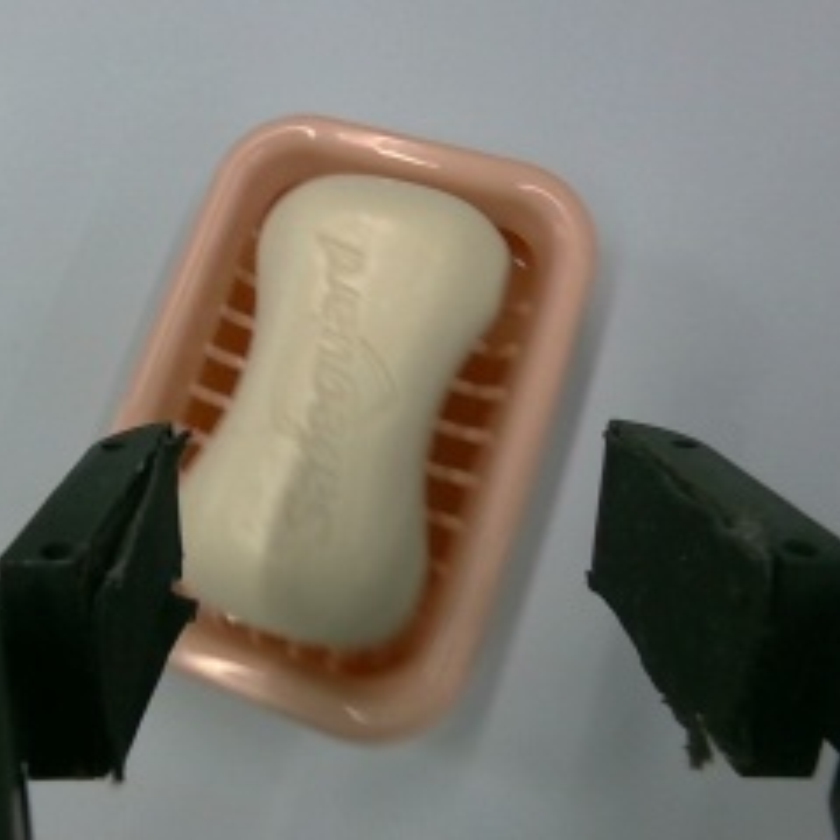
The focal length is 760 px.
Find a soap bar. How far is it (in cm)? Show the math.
Pixel: (383, 257)
Edges: (275, 630), (400, 182)
Apparent size = sqrt((400 - 275)^2 + (630 - 182)^2) = 465 px
Actual size: about 9.7 cm
Depth = focal length * actual size / apparent size = 760 * 9.7 / 465 = 15.9 cm
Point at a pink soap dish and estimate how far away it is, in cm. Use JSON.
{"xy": [369, 694], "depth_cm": 15.1}
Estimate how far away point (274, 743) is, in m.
0.174
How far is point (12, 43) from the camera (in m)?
0.232
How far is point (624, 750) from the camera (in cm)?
16.3
